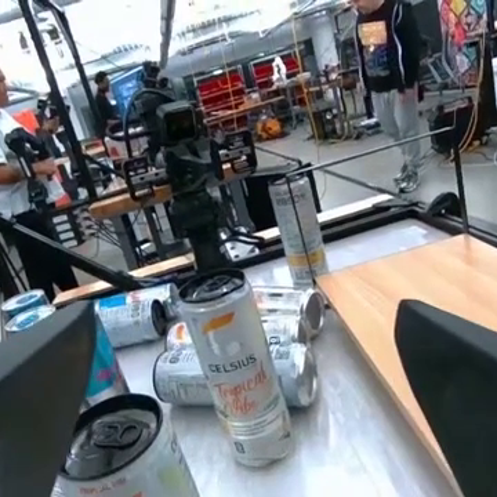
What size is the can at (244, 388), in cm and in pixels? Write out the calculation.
True span: about 16.0 cm
Endpoints: (206, 274), (269, 463)
Apparent span = sqrt((269 - 206)^2 + (463 - 274)^2) = 199 px
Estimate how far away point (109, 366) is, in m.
0.425
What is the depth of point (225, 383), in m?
0.340
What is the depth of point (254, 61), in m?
4.547
